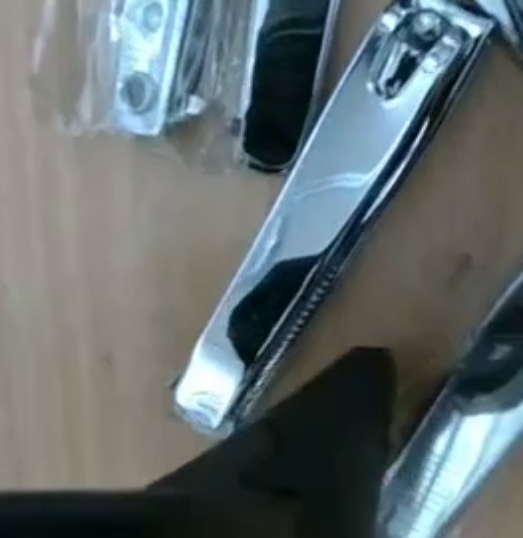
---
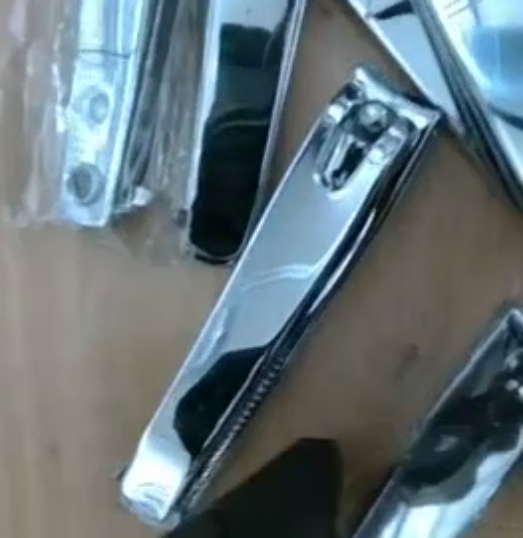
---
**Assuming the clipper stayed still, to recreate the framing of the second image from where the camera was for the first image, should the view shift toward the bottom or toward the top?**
Toward the top.

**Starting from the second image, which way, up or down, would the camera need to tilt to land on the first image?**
Down.

